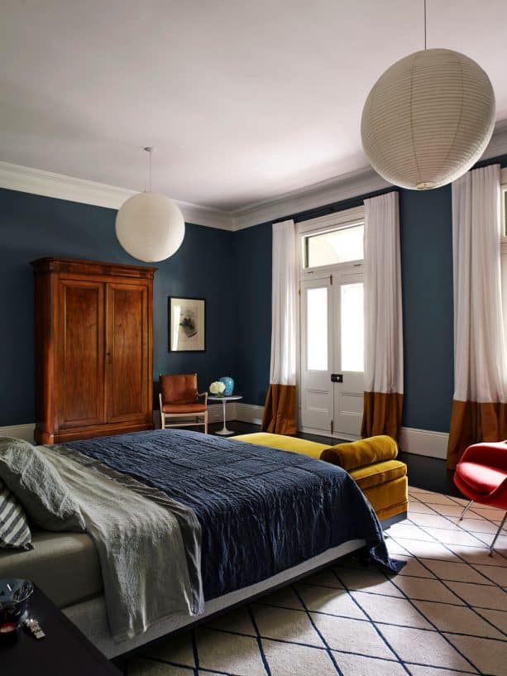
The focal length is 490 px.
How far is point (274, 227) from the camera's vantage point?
6750 mm

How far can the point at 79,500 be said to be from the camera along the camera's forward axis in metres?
2.13

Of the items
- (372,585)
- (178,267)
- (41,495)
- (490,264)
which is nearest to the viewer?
(41,495)

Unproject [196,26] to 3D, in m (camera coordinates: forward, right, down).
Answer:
(3.07, -0.36, -1.94)

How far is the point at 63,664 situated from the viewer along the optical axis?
1.12 metres

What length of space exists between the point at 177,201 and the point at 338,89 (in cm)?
337

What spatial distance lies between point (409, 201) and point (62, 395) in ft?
13.9

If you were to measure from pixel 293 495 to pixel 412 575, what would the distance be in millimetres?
868

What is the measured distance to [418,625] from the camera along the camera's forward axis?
84.6 inches

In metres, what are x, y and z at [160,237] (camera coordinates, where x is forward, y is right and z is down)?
(4.12, -0.78, -0.85)

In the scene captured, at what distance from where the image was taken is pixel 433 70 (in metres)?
1.93

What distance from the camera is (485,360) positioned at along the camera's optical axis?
447 centimetres

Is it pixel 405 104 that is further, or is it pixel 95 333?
pixel 95 333

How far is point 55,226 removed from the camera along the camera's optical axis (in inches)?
228

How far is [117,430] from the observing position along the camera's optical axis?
5.53 m

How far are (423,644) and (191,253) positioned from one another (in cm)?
586

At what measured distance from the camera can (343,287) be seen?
6.01 meters

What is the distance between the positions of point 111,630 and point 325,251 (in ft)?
17.4

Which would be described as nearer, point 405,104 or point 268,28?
point 405,104

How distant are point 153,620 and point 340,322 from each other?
15.3 ft

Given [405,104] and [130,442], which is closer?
[405,104]

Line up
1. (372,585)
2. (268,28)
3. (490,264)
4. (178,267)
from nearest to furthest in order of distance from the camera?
(372,585) < (268,28) < (490,264) < (178,267)

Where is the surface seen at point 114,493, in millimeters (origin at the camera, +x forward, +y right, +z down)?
(2221, -627, 702)
